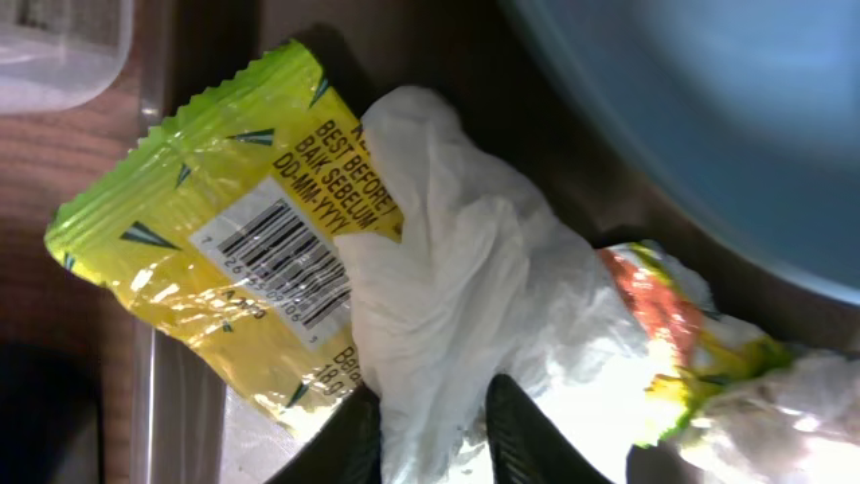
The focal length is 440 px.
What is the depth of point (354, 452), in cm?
6.5
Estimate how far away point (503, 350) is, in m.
0.08
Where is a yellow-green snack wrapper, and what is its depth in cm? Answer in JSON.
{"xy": [198, 233], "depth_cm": 7.3}
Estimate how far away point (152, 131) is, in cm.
7.2
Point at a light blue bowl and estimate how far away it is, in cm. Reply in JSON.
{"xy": [712, 82], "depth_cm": 10.1}
